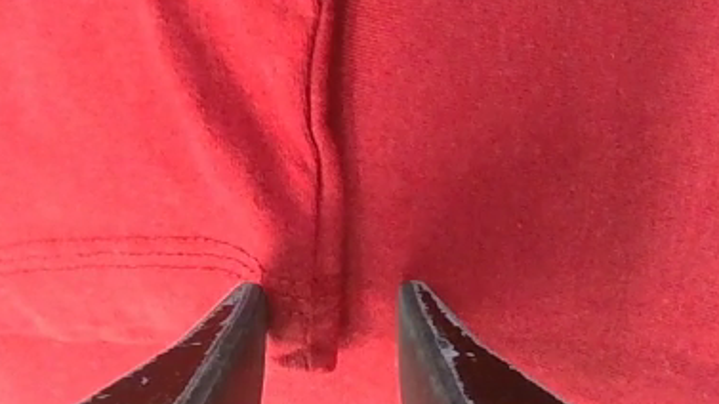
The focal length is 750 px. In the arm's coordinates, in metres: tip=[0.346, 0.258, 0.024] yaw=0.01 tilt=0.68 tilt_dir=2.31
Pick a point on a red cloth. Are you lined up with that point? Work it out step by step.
Red cloth: at (575, 40)
Where the gripper would land if lowered vertically: (334, 292)
Error right in the image ≈ 0.040 m
Error up in the image ≈ 0.054 m
Image right, in the arm's axes = (cos(yaw), sin(yaw)) = (cos(0.01), sin(0.01)) = (1.000, 0.010)
Image up, in the arm's axes = (-sin(yaw), cos(yaw)) = (-0.010, 1.000)
Move = error right · image right + error up · image up = 0.040 · (1.000, 0.010) + 0.054 · (-0.010, 1.000) = (0.039, 0.054) m
Goal = tip + move = (0.346, 0.258) + (0.039, 0.054) = (0.385, 0.312) m
Length of the move = √(0.039² + 0.054²) = 0.067 m
Lined up (within 0.02 m)? 0.067 ≥ 0.02, so no
